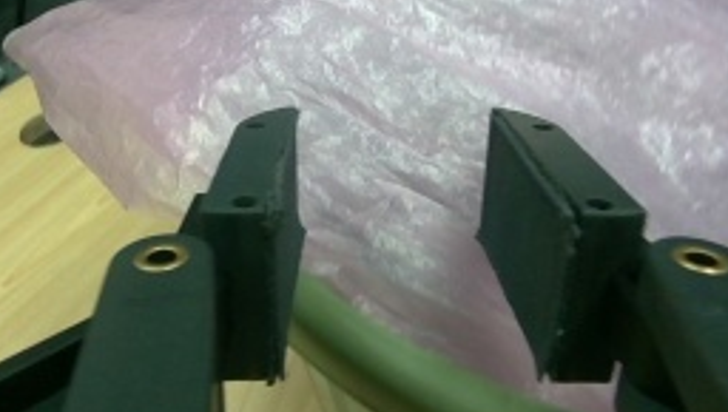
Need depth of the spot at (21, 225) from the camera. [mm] 395 mm.
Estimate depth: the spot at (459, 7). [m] 0.167 m.
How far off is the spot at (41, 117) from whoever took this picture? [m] 0.481 m.
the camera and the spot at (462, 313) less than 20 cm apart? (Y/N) Y.
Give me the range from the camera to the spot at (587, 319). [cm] 8.3 cm.
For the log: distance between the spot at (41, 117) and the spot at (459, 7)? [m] 0.424 m.
